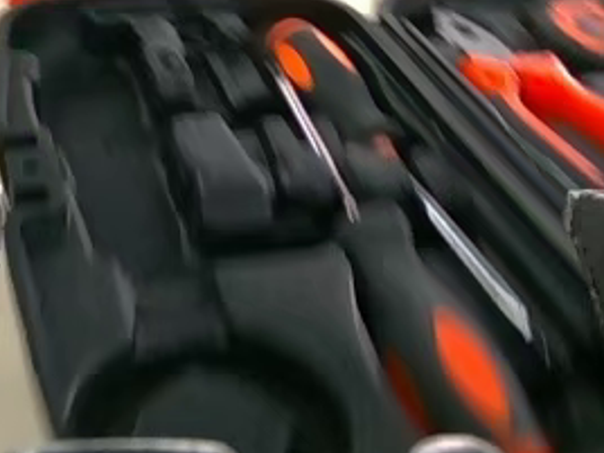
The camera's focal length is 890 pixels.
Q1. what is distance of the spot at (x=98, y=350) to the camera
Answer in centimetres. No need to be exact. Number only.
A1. 20

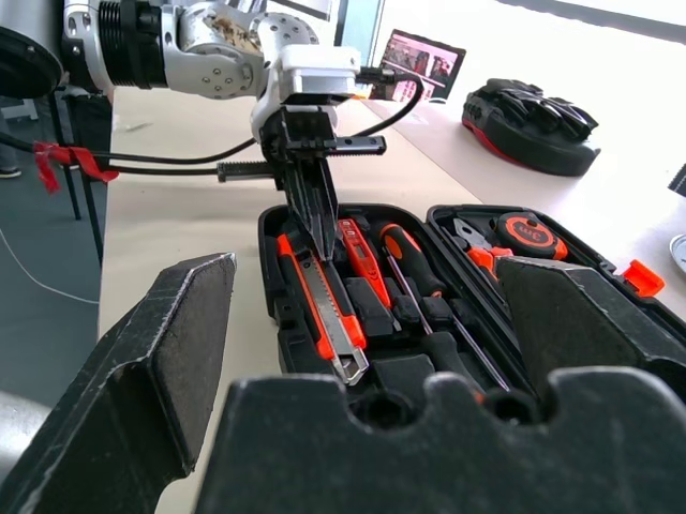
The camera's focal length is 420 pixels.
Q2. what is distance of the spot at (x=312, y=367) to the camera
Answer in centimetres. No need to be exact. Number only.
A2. 22

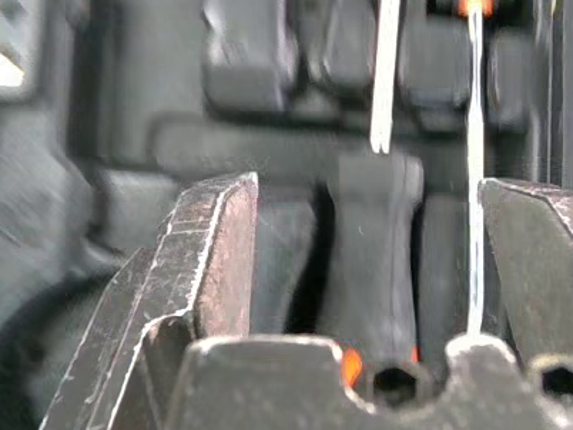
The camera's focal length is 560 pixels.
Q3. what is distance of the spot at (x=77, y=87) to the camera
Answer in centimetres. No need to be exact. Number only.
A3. 14

